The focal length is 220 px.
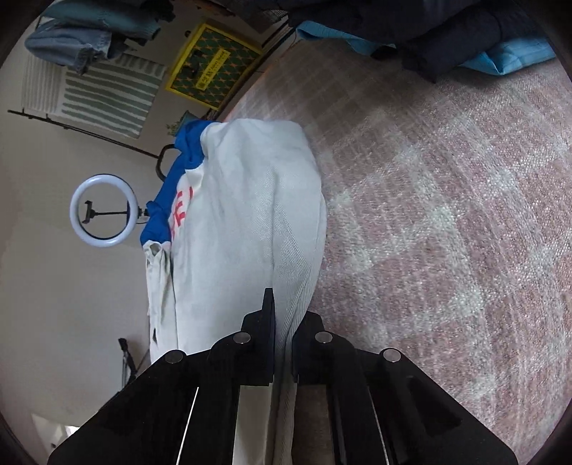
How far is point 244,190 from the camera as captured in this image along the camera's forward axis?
153mm

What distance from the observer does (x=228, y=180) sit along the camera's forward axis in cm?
16.8

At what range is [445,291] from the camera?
66 mm

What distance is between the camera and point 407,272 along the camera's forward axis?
3.18 inches

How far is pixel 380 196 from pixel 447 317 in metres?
0.064

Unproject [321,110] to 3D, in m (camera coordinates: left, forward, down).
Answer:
(-0.030, 0.146, -0.098)

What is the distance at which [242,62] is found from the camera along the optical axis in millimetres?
599

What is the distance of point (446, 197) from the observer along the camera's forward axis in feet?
0.238

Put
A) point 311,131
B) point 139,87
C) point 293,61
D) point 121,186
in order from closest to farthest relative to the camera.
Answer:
point 311,131, point 293,61, point 121,186, point 139,87

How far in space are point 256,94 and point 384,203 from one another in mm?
262

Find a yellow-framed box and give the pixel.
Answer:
(211, 64)

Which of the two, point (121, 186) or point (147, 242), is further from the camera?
point (121, 186)

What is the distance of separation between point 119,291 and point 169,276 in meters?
2.563

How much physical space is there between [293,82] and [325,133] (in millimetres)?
110

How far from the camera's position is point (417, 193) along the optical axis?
3.28 inches

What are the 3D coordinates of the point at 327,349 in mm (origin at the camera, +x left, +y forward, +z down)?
(-16, 69, 39)

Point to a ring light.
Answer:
[104, 211]

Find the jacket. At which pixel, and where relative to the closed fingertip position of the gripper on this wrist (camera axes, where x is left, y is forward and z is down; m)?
(250, 215), offset (0.022, 0.017, -0.052)

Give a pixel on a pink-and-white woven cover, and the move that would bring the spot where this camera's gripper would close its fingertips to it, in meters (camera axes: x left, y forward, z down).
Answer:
[447,215], offset (-0.067, -0.058, -0.046)

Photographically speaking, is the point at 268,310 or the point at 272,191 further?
the point at 272,191

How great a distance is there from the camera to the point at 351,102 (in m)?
0.124
